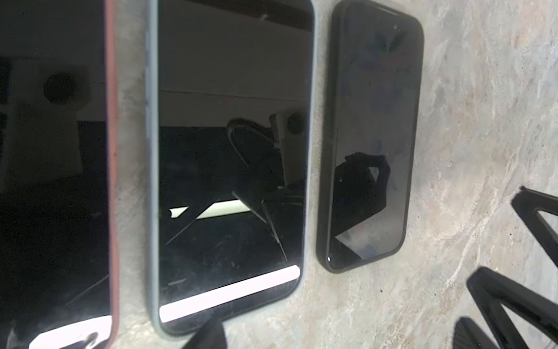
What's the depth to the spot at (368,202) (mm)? 205 mm
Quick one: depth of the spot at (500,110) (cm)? 29.5 cm
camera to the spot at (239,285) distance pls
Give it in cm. 16.3 cm
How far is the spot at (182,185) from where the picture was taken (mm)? 141 mm
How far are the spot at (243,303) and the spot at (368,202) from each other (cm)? 9.2 cm
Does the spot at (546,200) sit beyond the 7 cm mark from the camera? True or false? true
